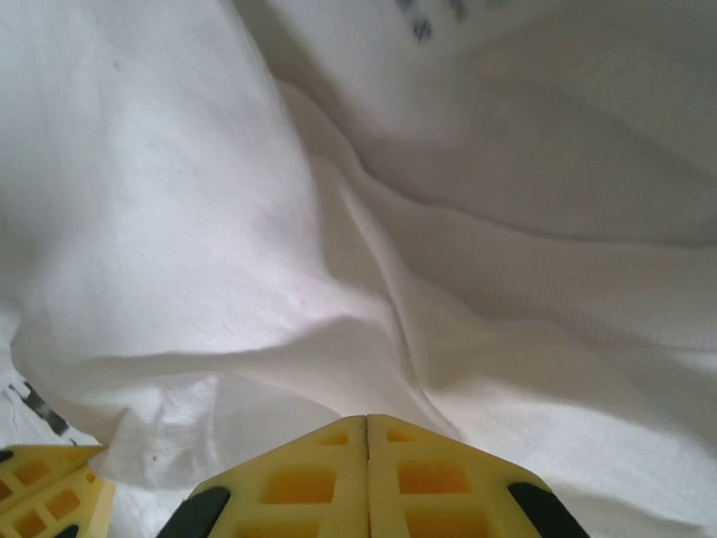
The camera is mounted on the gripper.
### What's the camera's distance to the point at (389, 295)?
10.2 centimetres

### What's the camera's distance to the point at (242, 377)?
13.8 centimetres

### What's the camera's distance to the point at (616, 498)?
10.5 centimetres

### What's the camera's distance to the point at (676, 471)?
9.5 centimetres

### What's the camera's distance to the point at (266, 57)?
8.9 centimetres

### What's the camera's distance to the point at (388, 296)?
10.2 centimetres

